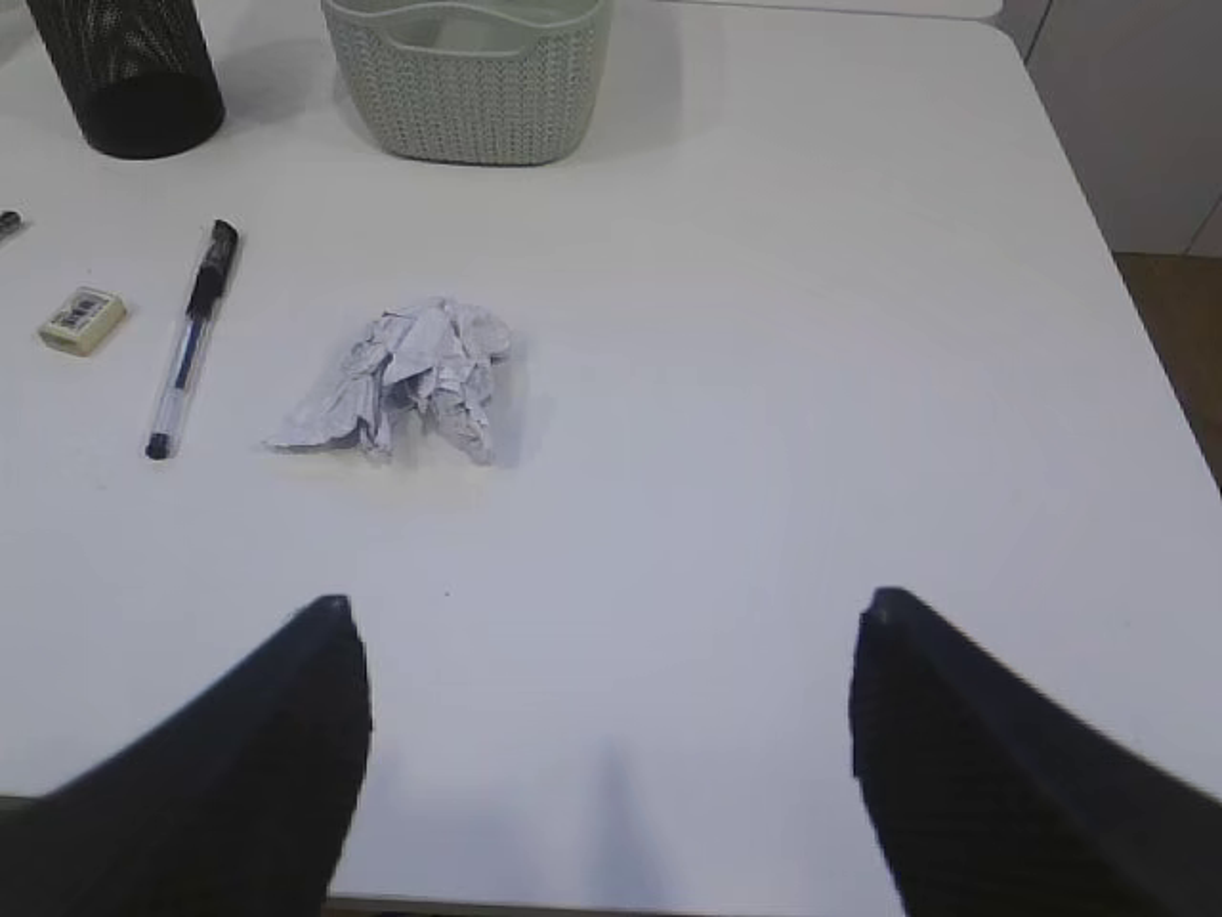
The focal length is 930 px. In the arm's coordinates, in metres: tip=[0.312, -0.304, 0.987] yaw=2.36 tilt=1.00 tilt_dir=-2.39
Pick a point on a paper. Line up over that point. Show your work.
Paper: pixel (422, 358)
Where the gripper would land: (561, 873)
Gap right in the image ~ -0.061 m
Gap up in the image ~ 0.193 m
Image right, in the arm's axes = (cos(yaw), sin(yaw)) = (cos(2.36), sin(2.36)) = (-0.710, 0.704)
Image up, in the arm's axes = (-sin(yaw), cos(yaw)) = (-0.704, -0.710)
Move = gap right * image right + gap up * image up = -0.061 * (-0.710, 0.704) + 0.193 * (-0.704, -0.710) = (-0.093, -0.180) m
Goal = tip + move = (0.312, -0.304) + (-0.093, -0.180) = (0.219, -0.484) m
Distance to move = sqrt((-0.093)**2 + (-0.180)**2) = 0.203 m
Lined up to begin with (within 0.02 m)? 0.203 >= 0.02, so no
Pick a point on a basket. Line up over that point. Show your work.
Basket: pixel (472, 81)
Where the gripper would land: (561, 873)
Gap right in the image ~ -0.051 m
Gap up in the image ~ 0.371 m
Image right, in the arm's axes = (cos(yaw), sin(yaw)) = (cos(2.36), sin(2.36)) = (-0.710, 0.704)
Image up, in the arm's axes = (-sin(yaw), cos(yaw)) = (-0.704, -0.710)
Move = gap right * image right + gap up * image up = -0.051 * (-0.710, 0.704) + 0.371 * (-0.704, -0.710) = (-0.225, -0.299) m
Goal = tip + move = (0.312, -0.304) + (-0.225, -0.299) = (0.087, -0.603) m
Distance to move = sqrt((-0.225)**2 + (-0.299)**2) = 0.374 m
Lined up to begin with (within 0.02 m)? 0.374 >= 0.02, so no
